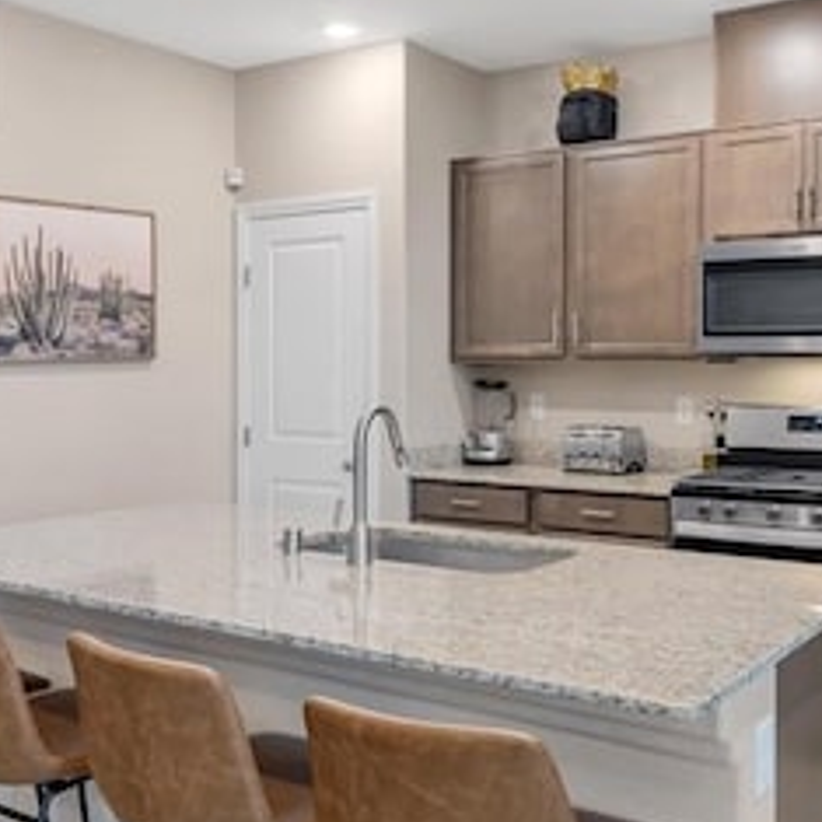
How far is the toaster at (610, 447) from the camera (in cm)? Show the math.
Opposite edges: (560, 449), (648, 449)
Actual size: about 36.9 cm
Size in the image = 648 - 560 = 88 px
Focal length: about 1110 px
Depth = focal length * actual size / size in the image = 1110 * 36.9 / 88 = 465.4 cm
